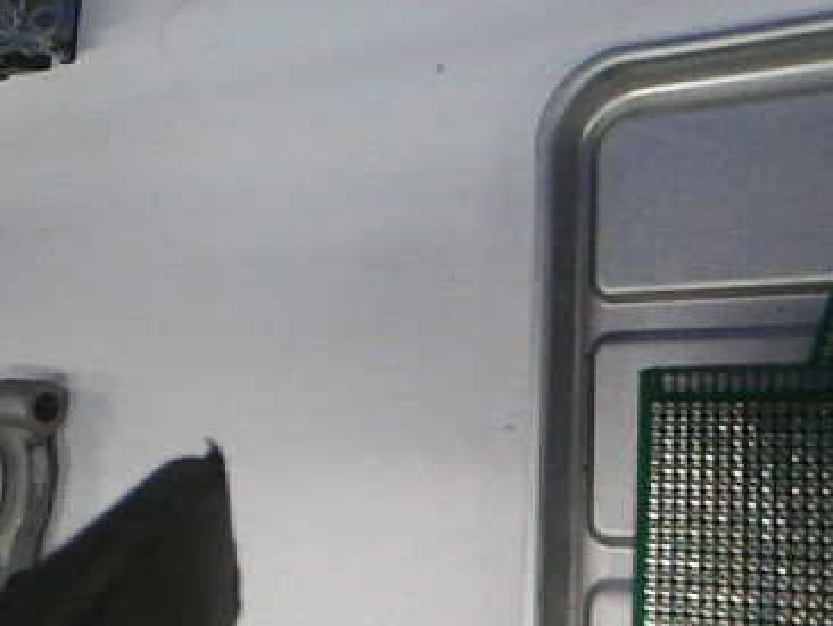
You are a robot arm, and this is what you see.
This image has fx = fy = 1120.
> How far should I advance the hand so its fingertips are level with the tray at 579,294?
The tray at 579,294: 10.2 centimeters.
